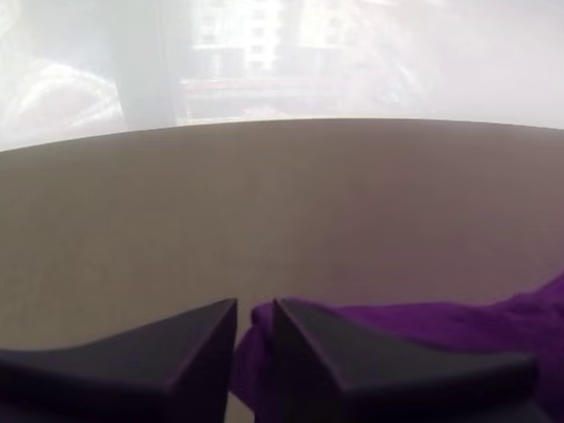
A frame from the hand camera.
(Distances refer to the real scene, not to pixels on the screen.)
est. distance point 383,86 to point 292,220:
0.391 metres.
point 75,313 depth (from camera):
0.194 metres.
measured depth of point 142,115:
0.506 metres.
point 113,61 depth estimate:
0.425 metres.
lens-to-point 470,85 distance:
0.564 metres.
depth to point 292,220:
0.253 metres.
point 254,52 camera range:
0.468 metres.
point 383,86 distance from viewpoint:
0.545 metres.
